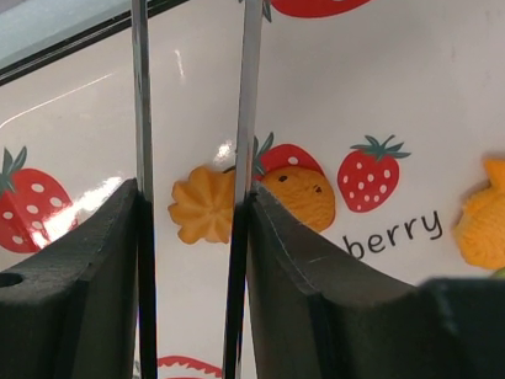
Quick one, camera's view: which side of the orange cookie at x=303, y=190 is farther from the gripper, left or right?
Right

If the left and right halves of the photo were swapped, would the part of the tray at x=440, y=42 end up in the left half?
Yes

